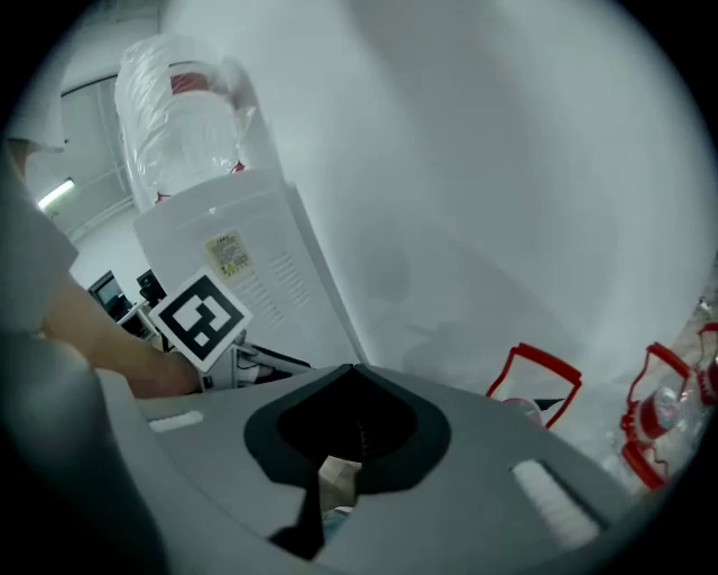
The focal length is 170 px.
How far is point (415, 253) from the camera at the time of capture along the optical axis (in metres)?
0.285

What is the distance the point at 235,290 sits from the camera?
0.254 meters

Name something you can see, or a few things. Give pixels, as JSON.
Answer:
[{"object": "bagged bottle", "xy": [185, 112]}]

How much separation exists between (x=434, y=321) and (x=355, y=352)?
0.305 metres

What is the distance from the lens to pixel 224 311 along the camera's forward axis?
0.379 feet

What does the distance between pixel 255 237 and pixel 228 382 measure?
0.808ft

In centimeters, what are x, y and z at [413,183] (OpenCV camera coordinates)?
(7.8, -14.6, 22.0)

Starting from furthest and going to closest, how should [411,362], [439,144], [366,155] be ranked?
[411,362] > [366,155] > [439,144]

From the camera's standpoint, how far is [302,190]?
316 millimetres

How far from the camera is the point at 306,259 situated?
36.9 cm

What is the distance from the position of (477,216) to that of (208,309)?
321mm

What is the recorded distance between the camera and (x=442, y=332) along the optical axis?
35.7cm

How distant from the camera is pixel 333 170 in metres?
0.262

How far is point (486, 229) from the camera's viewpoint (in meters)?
0.204

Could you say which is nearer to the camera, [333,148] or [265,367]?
[265,367]

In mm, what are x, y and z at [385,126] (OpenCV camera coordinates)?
(36, -221, 186)

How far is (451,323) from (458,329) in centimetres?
2.1

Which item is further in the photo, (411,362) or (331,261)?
(411,362)
